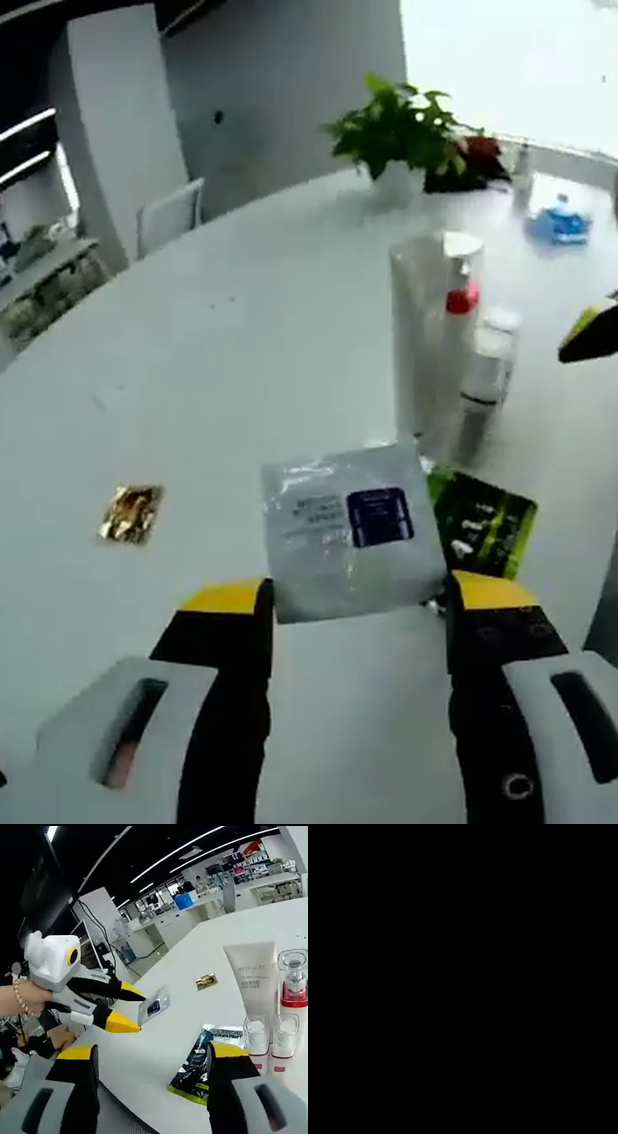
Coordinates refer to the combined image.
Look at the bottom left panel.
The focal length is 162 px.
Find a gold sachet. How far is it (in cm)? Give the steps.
Location: (206, 980)
Edge pixels: (195, 985), (215, 977)
Span in the image = √((215 - 195)² + (985 - 977)²) = 22 px
True span ≈ 6.6 cm
Distance from the camera = focal length · true span / span in the image = 162 · 6.6 / 22 = 48.6 cm
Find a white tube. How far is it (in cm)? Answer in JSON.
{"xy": [251, 980], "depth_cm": 15.4}
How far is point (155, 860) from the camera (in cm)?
398.4
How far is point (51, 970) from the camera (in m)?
0.182
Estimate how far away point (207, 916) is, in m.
2.757
